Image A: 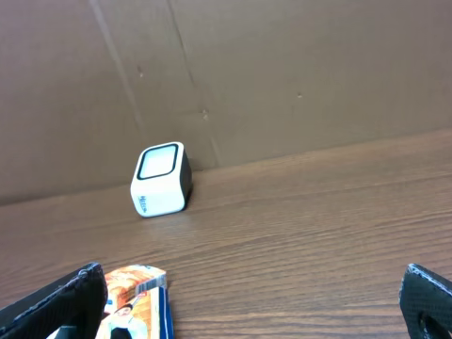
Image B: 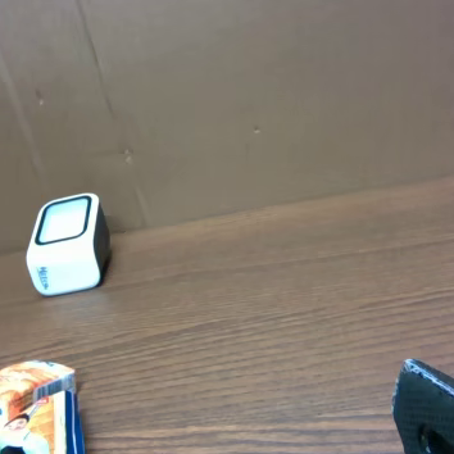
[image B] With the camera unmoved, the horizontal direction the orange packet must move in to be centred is right.
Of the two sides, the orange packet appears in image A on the left.
